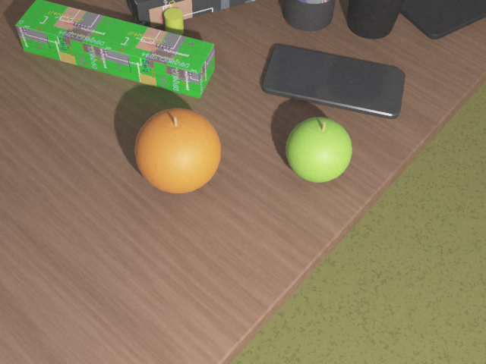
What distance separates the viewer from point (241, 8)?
2.409 ft

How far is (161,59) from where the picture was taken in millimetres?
627

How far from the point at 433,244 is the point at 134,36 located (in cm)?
89.5

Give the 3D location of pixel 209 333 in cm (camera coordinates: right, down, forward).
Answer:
(-2.7, 12.5, 50.2)

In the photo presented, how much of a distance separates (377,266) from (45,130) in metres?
0.848

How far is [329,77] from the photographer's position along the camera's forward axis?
2.170 feet

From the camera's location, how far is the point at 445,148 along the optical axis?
146.4cm

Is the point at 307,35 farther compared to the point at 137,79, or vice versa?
the point at 307,35

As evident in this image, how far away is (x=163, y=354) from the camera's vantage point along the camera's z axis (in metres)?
0.491

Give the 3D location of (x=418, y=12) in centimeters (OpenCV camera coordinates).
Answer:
(20.8, -20.2, 72.8)

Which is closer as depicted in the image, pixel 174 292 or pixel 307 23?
pixel 174 292

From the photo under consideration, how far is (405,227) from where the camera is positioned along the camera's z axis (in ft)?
4.375

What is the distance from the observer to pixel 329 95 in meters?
0.647

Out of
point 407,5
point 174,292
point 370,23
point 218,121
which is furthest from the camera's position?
point 407,5

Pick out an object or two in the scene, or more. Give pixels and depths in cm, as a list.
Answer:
- phone (335, 82): 65.8 cm

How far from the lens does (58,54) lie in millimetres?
667

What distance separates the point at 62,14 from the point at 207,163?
0.264m

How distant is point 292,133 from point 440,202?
90.2 centimetres
